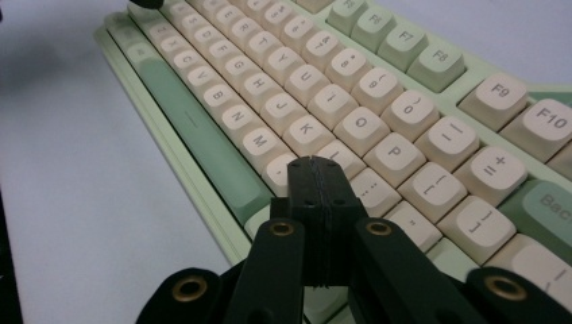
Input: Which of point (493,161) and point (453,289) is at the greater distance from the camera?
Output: Point (493,161)
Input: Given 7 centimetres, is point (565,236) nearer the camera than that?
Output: No
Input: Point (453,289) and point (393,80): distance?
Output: 9.9 centimetres
